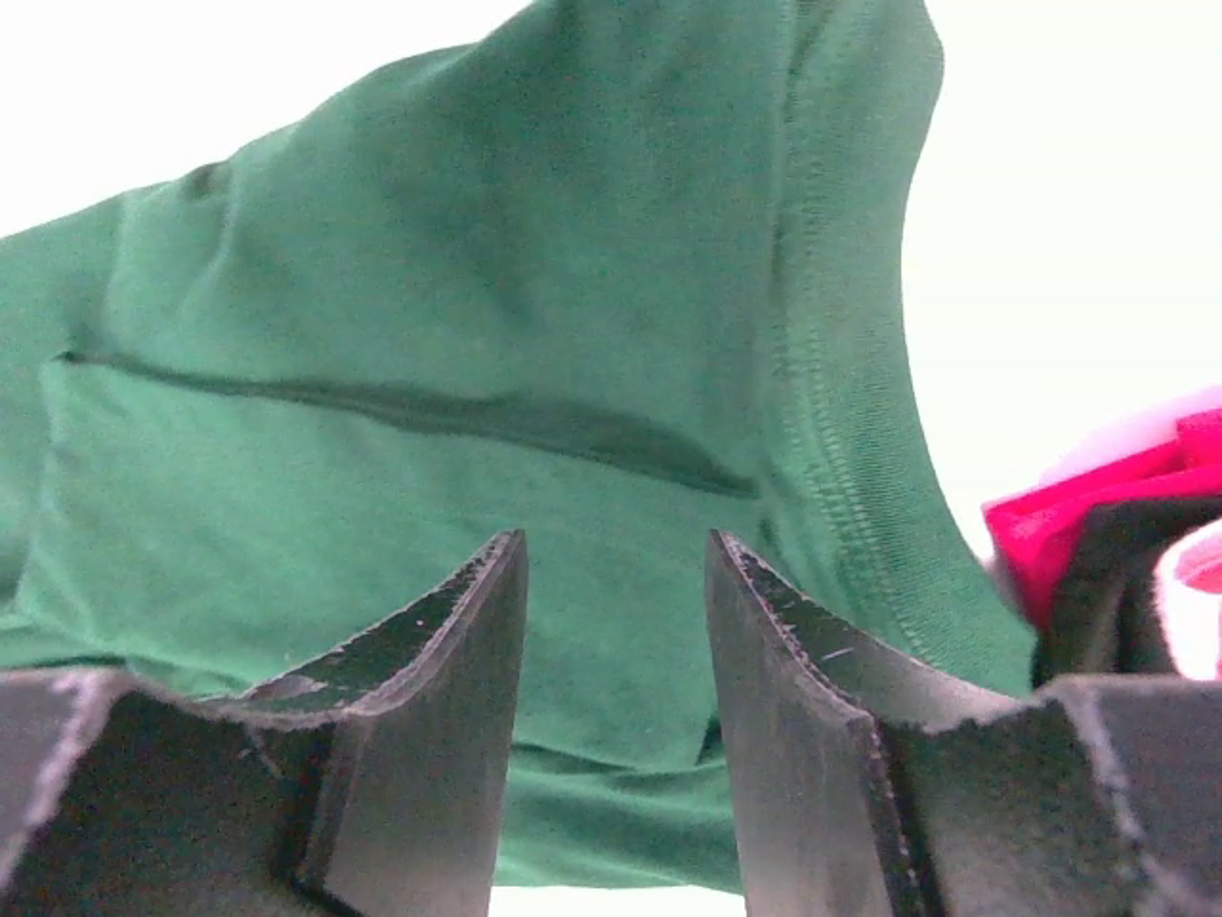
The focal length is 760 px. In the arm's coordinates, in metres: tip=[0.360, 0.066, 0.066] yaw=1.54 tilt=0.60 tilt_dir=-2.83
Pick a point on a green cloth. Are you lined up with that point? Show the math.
Green cloth: pixel (562, 281)
Spot straight below the gripper: (651, 470)
Offset right in the picture ≈ -0.020 m
Offset up in the picture ≈ 0.044 m
Picture right, in the arm's axes = (cos(yaw), sin(yaw)) = (cos(1.54), sin(1.54)) = (0.031, 1.000)
Picture up, in the arm's axes = (-sin(yaw), cos(yaw)) = (-1.000, 0.031)
Move = offset right * picture right + offset up * picture up = -0.020 * (0.031, 1.000) + 0.044 * (-1.000, 0.031) = (-0.045, -0.019) m
New position = tip + move = (0.360, 0.066) + (-0.045, -0.019) = (0.315, 0.047) m
Length of the move = sqrt((-0.045)^2 + (-0.019)^2) = 0.049 m
Lined up (within 0.02 m)? 0.049 >= 0.02, so no
